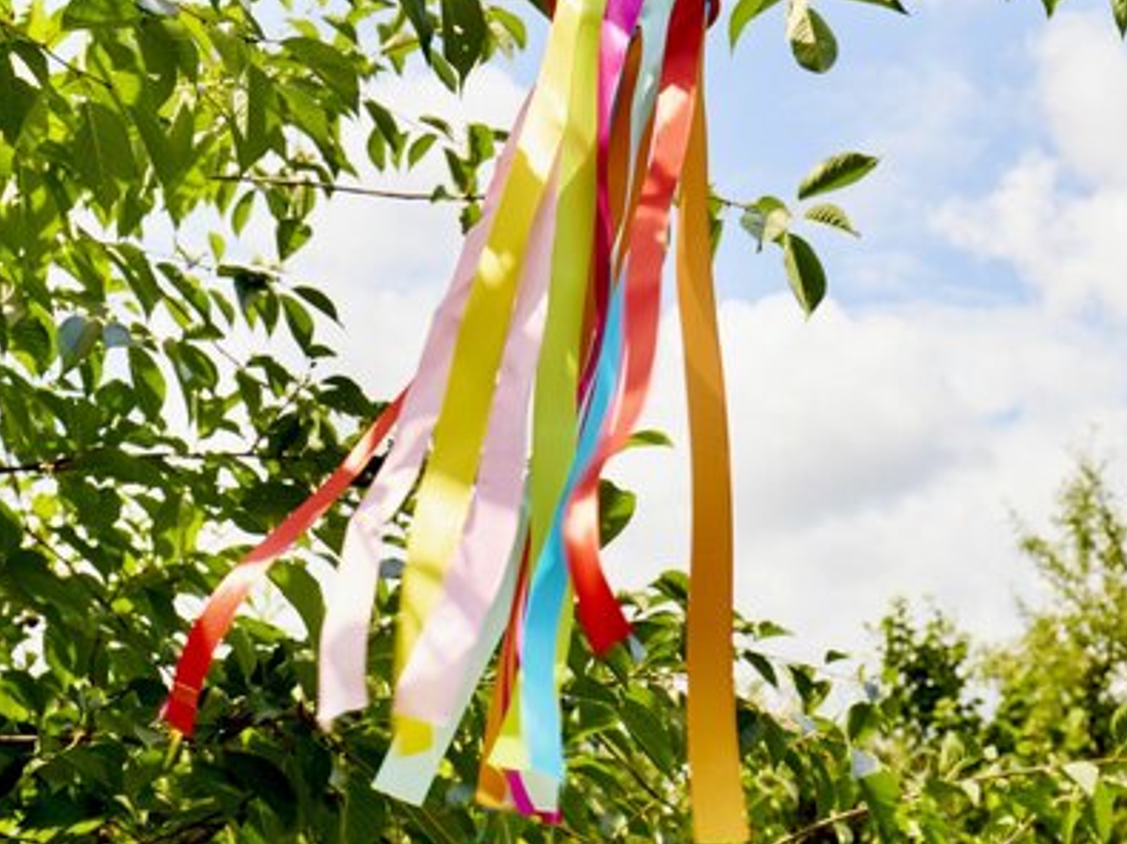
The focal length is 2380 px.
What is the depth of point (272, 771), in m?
1.738
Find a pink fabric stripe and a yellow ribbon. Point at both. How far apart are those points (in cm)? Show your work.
Pink fabric stripe: pixel (398, 480), depth ≈ 108.5 cm
Yellow ribbon: pixel (706, 520), depth ≈ 108.4 cm
Offset across the image ≈ 14.2 cm
Depth offset = 108.5 - 108.4 = 0.1 cm
Distance = √(offset across the image² + depth offset²) = √(14.2² + 0.1²) = 14.2 cm
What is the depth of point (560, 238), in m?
1.127
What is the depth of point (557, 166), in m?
1.151
